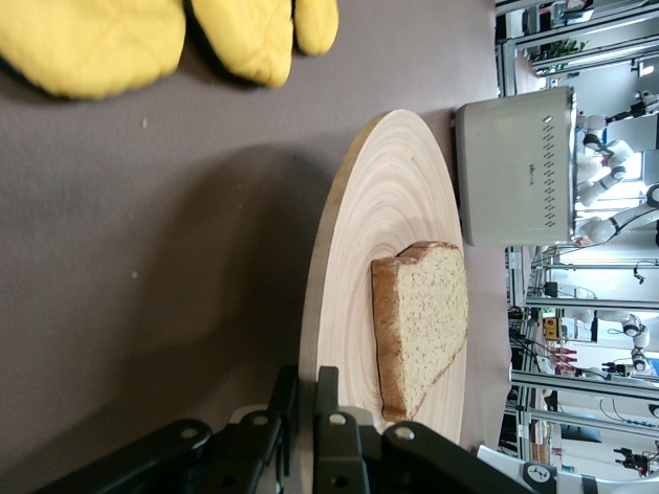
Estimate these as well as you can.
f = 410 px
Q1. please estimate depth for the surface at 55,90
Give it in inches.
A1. Estimated at 5.3 inches.

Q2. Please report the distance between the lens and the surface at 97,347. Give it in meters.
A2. It's about 0.156 meters away.

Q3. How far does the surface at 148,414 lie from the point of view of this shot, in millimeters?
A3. About 174 millimeters from the camera.

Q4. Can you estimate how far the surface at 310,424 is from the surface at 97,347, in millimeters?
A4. 87 millimeters or so.

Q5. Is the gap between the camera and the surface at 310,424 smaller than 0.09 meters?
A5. Nope.

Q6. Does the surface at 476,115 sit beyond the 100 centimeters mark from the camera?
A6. Nope.

